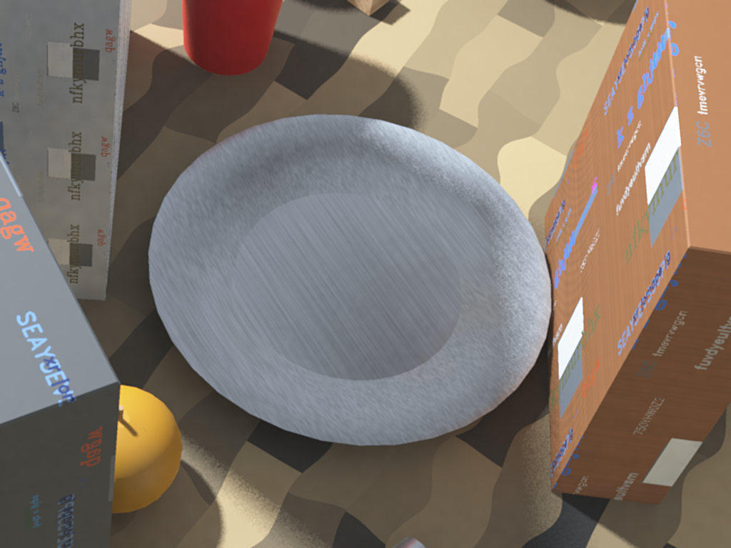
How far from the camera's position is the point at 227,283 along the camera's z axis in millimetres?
805

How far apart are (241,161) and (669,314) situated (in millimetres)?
296

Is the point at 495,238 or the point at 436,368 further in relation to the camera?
the point at 495,238

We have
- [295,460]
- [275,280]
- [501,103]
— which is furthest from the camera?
[501,103]

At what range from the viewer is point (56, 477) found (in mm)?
460

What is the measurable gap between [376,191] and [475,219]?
0.193 feet

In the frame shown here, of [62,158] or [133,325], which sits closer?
[62,158]

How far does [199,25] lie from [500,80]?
0.633 ft

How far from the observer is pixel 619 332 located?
0.686 meters

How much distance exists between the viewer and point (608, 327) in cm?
70.5

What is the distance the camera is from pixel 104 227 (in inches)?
29.19

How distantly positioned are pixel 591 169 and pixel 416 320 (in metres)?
0.124

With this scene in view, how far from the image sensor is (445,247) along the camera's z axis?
0.847 m

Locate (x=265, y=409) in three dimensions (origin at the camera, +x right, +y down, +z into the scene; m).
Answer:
(-0.050, 0.067, 0.750)

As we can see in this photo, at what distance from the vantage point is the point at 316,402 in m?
0.764

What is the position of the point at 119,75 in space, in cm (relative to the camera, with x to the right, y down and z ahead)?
(-11.7, -9.4, 71.7)

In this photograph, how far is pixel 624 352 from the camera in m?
0.673
